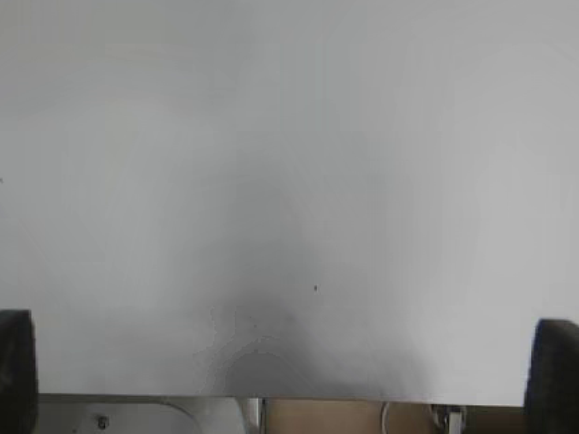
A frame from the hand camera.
From the lens, the spot at pixel (171, 127) is about 30.1 cm away.
Measured from the camera, the spot at pixel (414, 60) is 29.2 cm away.
In the real scene, the spot at pixel (185, 415) and the spot at pixel (408, 310) are separated by 13.2 cm, point to point.
The Euclidean distance from the spot at pixel (303, 344) to the spot at pixel (70, 322) measures 11.0 cm.
